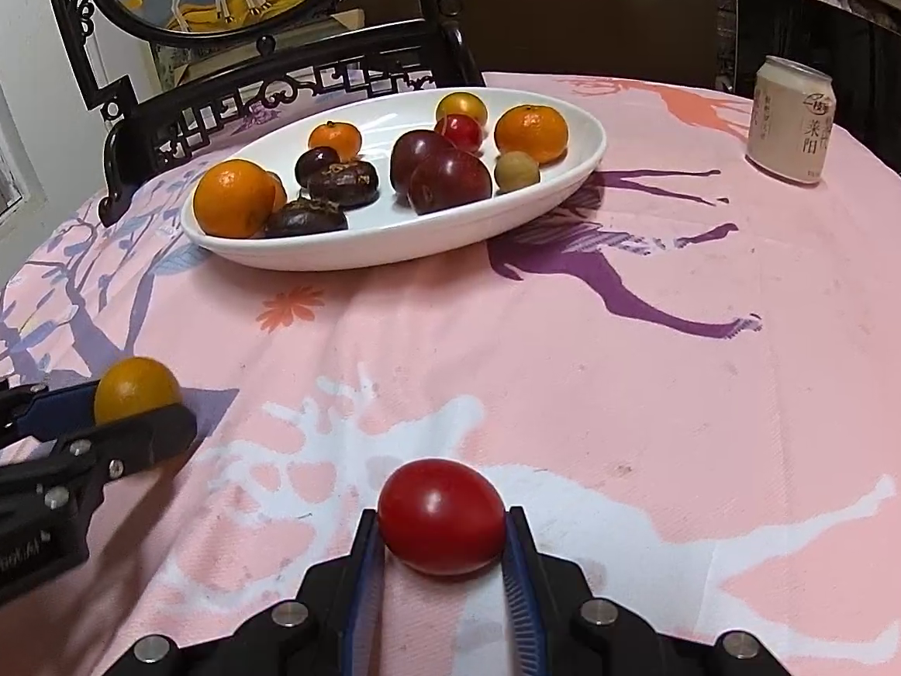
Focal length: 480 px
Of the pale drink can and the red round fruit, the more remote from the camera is the pale drink can.
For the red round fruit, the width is 1.2 inches.
